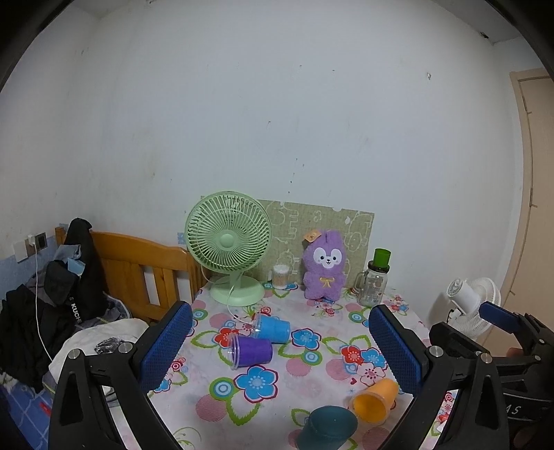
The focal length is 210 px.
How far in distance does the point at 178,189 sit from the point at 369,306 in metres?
0.753

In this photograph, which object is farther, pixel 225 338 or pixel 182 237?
pixel 182 237

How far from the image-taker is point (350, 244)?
72.3 centimetres

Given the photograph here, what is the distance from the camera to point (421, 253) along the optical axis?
28.72 inches

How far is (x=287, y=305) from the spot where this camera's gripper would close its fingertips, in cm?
51.9

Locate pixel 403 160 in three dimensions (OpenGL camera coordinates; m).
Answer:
(0.446, 0.293, -0.630)

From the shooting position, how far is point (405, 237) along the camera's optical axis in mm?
713

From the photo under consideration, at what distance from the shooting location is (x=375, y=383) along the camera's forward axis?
339 millimetres

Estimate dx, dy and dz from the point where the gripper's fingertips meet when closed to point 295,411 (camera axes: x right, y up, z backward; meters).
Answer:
(0.030, -0.263, -0.154)

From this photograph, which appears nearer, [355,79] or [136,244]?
[355,79]

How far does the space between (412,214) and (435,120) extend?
411mm

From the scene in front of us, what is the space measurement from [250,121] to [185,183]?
30.2 centimetres

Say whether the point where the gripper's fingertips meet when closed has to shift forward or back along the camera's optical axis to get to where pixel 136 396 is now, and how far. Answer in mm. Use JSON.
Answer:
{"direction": "back", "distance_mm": 89}

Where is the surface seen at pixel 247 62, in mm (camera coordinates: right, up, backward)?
(-109, 618, -537)

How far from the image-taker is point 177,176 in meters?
0.656

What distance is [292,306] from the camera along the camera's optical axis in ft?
2.041

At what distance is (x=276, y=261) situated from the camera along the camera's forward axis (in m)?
0.742

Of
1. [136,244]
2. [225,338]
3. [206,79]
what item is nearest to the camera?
[225,338]

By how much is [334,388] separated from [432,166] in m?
0.812

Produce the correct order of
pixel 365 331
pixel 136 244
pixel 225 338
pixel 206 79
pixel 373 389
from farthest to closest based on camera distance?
pixel 136 244 → pixel 206 79 → pixel 365 331 → pixel 225 338 → pixel 373 389

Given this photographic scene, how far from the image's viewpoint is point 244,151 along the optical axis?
0.636 meters

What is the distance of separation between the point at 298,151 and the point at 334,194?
0.182 m

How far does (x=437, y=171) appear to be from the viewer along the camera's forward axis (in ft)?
2.078

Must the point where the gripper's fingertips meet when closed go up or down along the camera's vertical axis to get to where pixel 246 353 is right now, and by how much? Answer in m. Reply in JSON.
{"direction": "down", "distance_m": 0.177}

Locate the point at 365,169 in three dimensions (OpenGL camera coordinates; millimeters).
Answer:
(290, 244, -647)

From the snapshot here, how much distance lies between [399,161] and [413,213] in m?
0.203

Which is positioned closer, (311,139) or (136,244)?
(311,139)
